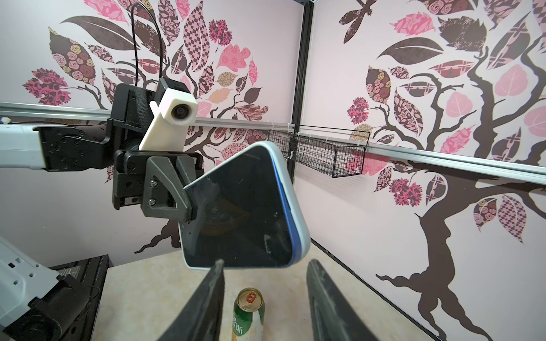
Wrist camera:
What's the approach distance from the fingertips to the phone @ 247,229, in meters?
Still 0.035 m.
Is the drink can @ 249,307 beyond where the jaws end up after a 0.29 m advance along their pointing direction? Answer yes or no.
no
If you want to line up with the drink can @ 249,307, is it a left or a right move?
Left, as far as I can tell.
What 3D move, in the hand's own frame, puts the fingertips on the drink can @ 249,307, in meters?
Shift 0.029 m to the left, 0.325 m down and 0.156 m forward.
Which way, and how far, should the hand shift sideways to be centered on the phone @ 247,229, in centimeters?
Something like 1.1 cm to the left.
